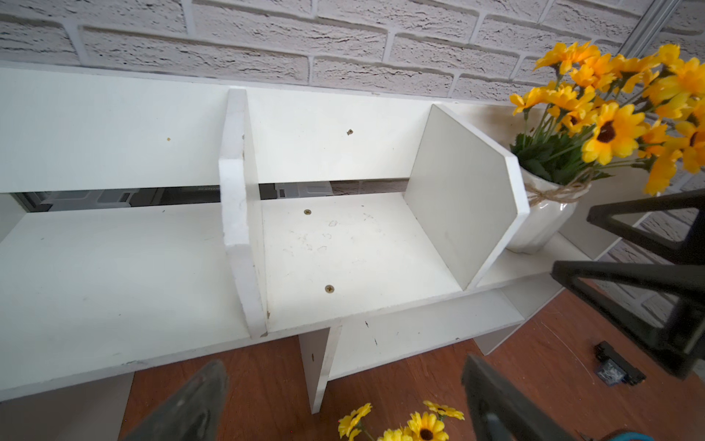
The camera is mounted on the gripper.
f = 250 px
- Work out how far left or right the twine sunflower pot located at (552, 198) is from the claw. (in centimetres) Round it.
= right: 19
